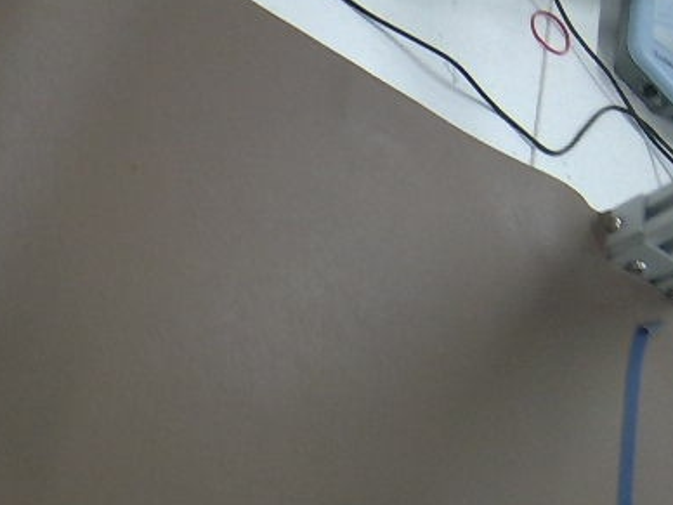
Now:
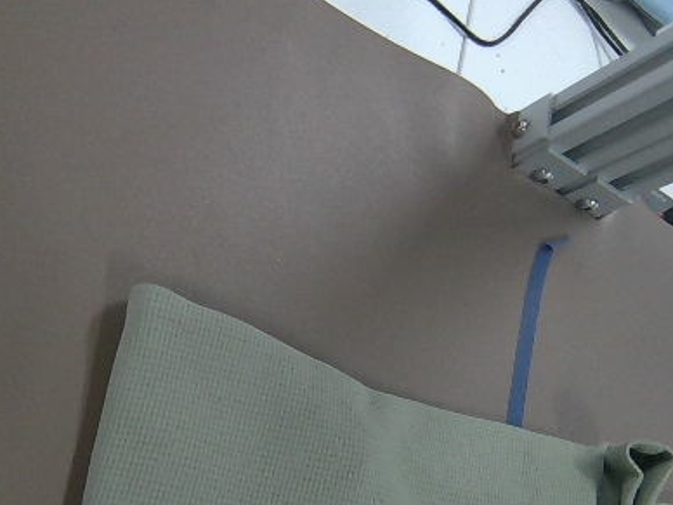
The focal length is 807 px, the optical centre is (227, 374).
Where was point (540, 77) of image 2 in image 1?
[602, 181]
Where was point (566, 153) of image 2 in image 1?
[661, 245]
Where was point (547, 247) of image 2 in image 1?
[643, 330]
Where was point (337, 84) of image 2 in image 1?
[450, 184]
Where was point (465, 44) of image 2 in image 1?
[534, 153]
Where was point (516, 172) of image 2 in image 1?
[611, 263]
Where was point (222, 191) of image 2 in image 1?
[359, 278]
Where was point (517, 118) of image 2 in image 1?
[611, 215]
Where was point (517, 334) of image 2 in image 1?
[624, 412]
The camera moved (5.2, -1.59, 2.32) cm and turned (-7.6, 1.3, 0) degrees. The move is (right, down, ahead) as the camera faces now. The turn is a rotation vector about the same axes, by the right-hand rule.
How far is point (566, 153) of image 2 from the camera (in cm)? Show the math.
Same point in image 1: (661, 245)
Lens distortion: small
Corrected for the turn = (661, 245) rotated by (7.6, -1.3, 0) degrees = (650, 134)
Disparity in x = 650 - 566 = 84 px
Pixels from centre = 650 - 227 = 423 px
Depth = (focal length * move right - pixels from centre * move ahead) / disparity = (807 * 5.2 - 423 * 2.32) / 84 = (4196.4 - 981.36) / 84 = 3215.04 / 84 = 38.3 cm
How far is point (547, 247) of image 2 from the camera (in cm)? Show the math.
Same point in image 1: (643, 330)
Lens distortion: small
Corrected for the turn = (643, 330) rotated by (7.6, -1.3, 0) degrees = (627, 222)
Disparity in x = 627 - 547 = 80 px
Pixels from centre = 627 - 227 = 400 px
Depth = (focal length * move right - pixels from centre * move ahead) / disparity = (807 * 5.2 - 400 * 2.32) / 80 = (4196.4 - 928) / 80 = 3268.4 / 80 = 40.9 cm
